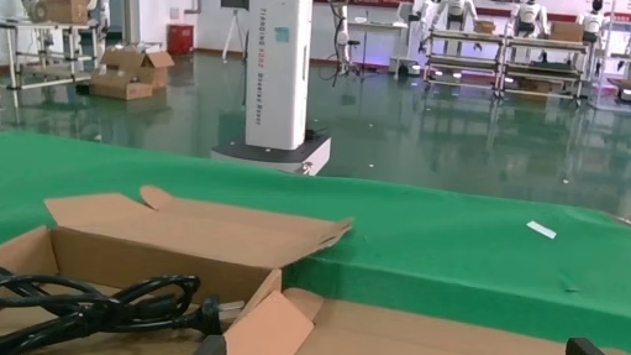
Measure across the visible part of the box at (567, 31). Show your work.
True size: about 35.6 cm
Edges: (551, 30), (583, 33)
Apparent size = sqrt((583 - 551)^2 + (33 - 30)^2) = 32 px
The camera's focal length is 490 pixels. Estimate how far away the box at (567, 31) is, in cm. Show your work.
Distance = focal length * true size / apparent size = 490 * 35.6 / 32 = 545.1 cm
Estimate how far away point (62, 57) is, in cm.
504.0
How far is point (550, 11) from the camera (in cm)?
622.8
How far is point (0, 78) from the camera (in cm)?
463.2
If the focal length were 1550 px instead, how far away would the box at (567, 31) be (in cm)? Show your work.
Distance = focal length * true size / apparent size = 1550 * 35.6 / 32 = 1724.4 cm
